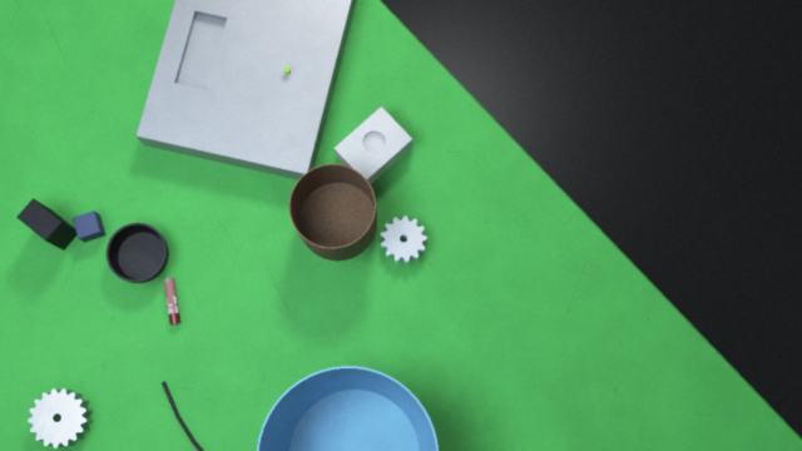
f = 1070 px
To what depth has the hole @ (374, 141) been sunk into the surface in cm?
0.5
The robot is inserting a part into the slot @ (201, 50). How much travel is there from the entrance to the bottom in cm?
0.9
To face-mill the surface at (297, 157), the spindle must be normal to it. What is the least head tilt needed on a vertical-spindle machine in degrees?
0
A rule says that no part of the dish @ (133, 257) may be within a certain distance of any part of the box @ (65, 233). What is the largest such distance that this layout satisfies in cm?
3.8
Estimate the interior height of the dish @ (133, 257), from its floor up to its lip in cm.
2.3
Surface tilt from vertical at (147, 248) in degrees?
90
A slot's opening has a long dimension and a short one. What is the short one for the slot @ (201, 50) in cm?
3.3
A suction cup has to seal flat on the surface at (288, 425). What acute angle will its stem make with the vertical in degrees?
78
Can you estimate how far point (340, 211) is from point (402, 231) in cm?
6.5
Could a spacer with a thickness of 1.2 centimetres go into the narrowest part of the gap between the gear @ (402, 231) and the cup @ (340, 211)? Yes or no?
No.
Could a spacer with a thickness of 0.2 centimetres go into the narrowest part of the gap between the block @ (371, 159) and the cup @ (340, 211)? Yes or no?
Yes.
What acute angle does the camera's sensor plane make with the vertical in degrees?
79
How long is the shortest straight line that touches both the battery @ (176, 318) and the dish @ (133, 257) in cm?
0.6
